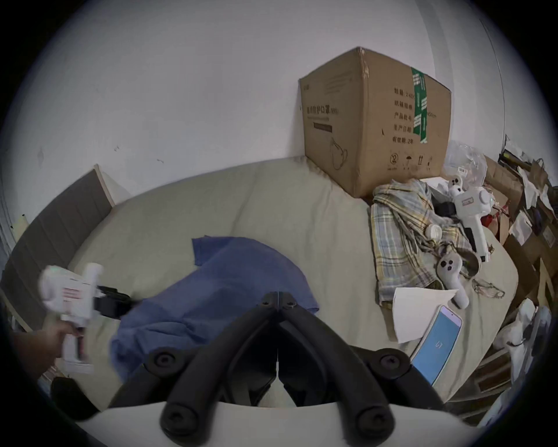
in the picture how much farther away the spot at <173, 106> is than the spot at <173, 265>
(in mm) Digits only.
314

what depth is the spot at <150, 236> at
(in mm) Digits only.
458

From the camera's point of view, which is nearer: the spot at <322, 240> or the spot at <258, 142>?
spot at <322, 240>

What's the depth of the spot at <210, 112> in this frame? (in mm) Digits only.
741

What's the z-distance of the spot at <339, 187> from the camera? (in mm) Digits only.
580

What's the straight distance from the spot at <173, 106> over to the spot at <322, 240>? (in mm) Digits only.
1043

